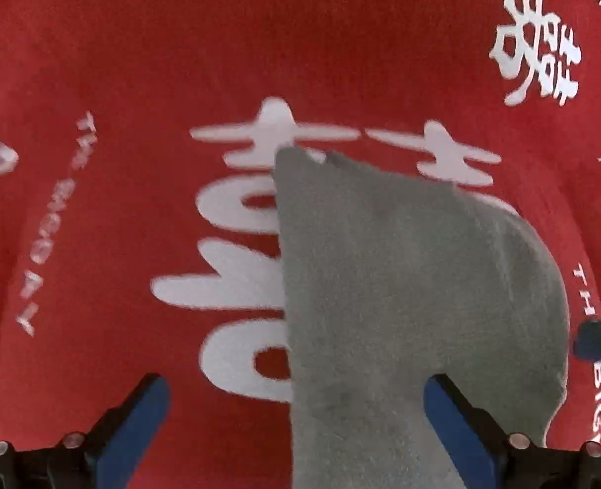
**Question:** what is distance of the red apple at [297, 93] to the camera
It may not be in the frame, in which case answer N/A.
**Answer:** N/A

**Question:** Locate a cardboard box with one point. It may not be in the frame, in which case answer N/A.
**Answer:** N/A

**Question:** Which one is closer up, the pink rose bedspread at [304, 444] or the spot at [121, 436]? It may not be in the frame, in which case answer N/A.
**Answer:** N/A

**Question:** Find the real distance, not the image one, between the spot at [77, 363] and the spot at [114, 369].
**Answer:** 1.6 inches

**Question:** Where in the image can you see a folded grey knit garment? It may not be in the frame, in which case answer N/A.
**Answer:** [407, 306]

